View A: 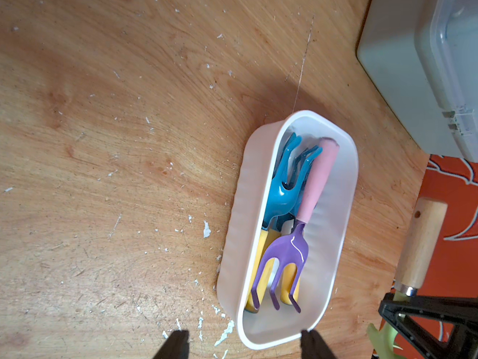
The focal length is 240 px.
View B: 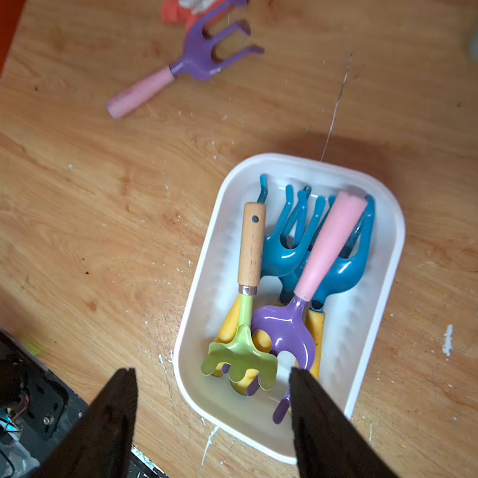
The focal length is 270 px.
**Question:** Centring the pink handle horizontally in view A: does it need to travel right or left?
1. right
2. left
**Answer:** 2

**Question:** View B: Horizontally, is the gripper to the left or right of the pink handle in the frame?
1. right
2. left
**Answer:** 1

